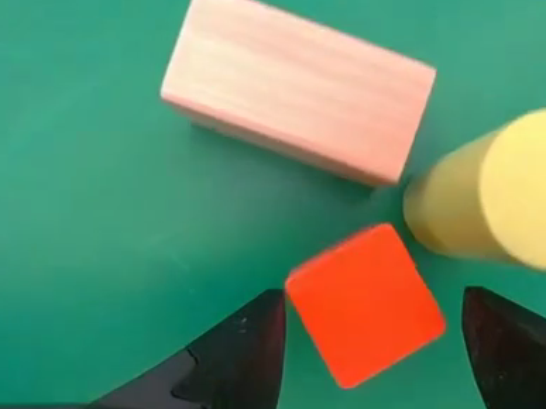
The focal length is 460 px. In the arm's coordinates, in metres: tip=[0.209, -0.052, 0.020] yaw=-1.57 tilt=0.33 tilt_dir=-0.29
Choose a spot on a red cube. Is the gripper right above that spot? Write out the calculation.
Red cube: pixel (366, 302)
Spot straight below the gripper: (370, 311)
Gap right in the image ≈ -0.003 m
Gap up in the image ≈ 0.004 m
Image right, in the arm's axes = (cos(yaw), sin(yaw)) = (cos(-1.57), sin(-1.57)) = (0.001, -1.000)
Image up, in the arm's axes = (-sin(yaw), cos(yaw)) = (1.000, 0.001)
Move = gap right × image right + gap up × image up = -0.003 × (0.001, -1.000) + 0.004 × (1.000, 0.001) = (0.004, 0.003) m
New position = tip + move = (0.209, -0.052) + (0.004, 0.003) = (0.213, -0.049) m
Length of the move = √(0.004² + 0.003²) = 0.005 m
Lined up (within 0.02 m)? 0.005 < 0.02, so yes
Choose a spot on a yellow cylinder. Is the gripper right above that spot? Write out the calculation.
Yellow cylinder: pixel (525, 186)
Spot straight below the gripper: (370, 311)
Gap right in the image ≈ 0.020 m
Gap up in the image ≈ 0.027 m
Image right, in the arm's axes = (cos(yaw), sin(yaw)) = (cos(-1.57), sin(-1.57)) = (0.001, -1.000)
Image up, in the arm's axes = (-sin(yaw), cos(yaw)) = (1.000, 0.001)
Move = gap right × image right + gap up × image up = 0.020 × (0.001, -1.000) + 0.027 × (1.000, 0.001) = (0.027, -0.020) m
New position = tip + move = (0.209, -0.052) + (0.027, -0.020) = (0.236, -0.072) m
Length of the move = √(0.027² + (-0.020)²) = 0.034 m
Lined up (within 0.02 m)? 0.034 ≥ 0.02, so no
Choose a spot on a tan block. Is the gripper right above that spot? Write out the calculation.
Tan block: pixel (295, 100)
Spot straight below the gripper: (370, 311)
Gap right in the image ≈ -0.018 m
Gap up in the image ≈ 0.048 m
Image right, in the arm's axes = (cos(yaw), sin(yaw)) = (cos(-1.57), sin(-1.57)) = (0.001, -1.000)
Image up, in the arm's axes = (-sin(yaw), cos(yaw)) = (1.000, 0.001)
Move = gap right × image right + gap up × image up = -0.018 × (0.001, -1.000) + 0.048 × (1.000, 0.001) = (0.048, 0.018) m
New position = tip + move = (0.209, -0.052) + (0.048, 0.018) = (0.257, -0.034) m
Length of the move = √(0.048² + 0.018²) = 0.051 m
Lined up (within 0.02 m)? 0.051 ≥ 0.02, so no
